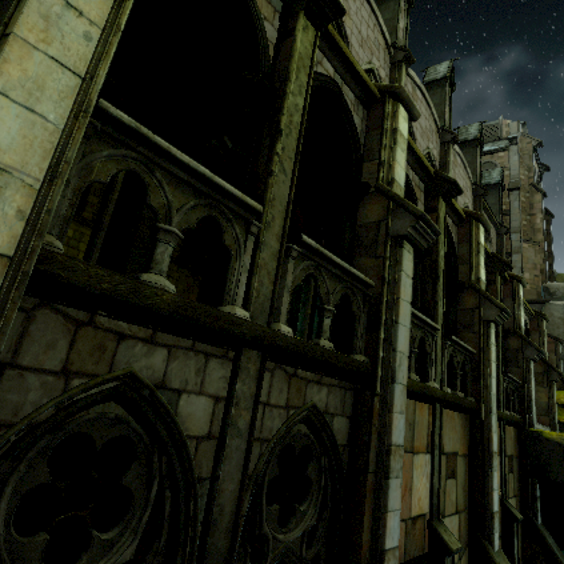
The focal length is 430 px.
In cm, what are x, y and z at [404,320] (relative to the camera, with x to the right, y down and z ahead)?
(204, 63, 709)

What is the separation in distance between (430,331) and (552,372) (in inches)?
603

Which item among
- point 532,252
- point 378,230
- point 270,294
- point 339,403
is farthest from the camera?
point 532,252

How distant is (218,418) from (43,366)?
185cm

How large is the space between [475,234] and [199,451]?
11069 millimetres

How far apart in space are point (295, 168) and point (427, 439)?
20.7 feet

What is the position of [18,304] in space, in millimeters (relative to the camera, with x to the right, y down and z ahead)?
(-1672, 137, 2774)

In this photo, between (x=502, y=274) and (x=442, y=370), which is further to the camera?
(x=502, y=274)

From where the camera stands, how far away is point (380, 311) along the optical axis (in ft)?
22.7

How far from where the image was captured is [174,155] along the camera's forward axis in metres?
3.95

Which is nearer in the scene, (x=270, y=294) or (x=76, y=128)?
(x=76, y=128)

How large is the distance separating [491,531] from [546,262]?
26449mm

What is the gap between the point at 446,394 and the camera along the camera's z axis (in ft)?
30.9

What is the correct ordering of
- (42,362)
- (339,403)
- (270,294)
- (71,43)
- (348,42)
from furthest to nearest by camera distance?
(348,42), (339,403), (270,294), (42,362), (71,43)

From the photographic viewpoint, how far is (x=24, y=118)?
2644 millimetres

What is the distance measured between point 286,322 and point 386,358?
7.24ft

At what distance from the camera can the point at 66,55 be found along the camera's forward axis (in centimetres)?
285

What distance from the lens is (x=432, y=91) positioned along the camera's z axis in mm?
22069

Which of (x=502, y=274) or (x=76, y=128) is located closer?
(x=76, y=128)

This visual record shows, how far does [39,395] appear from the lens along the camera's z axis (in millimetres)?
3173

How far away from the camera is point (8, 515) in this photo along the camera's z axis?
10.3 feet

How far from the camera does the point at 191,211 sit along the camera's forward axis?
14.1 feet

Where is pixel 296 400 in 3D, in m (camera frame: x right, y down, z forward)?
(0.20, 1.48, 5.52)
